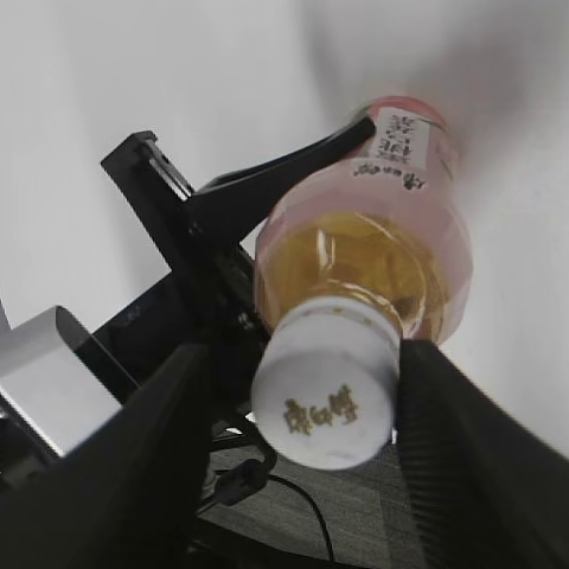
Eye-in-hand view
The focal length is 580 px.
[request] Is my end effector aligned on the bottle inside 0.4 inches?
[reply] no
[request] How far off is the cap from the hand's fingertips? Reply in plain English.
[reply] The cap lies roughly 0.4 inches from the fingertips.
[request] Along the gripper's pointing direction, would the bottle lie beyond a 0.5 inches advance?
[reply] yes
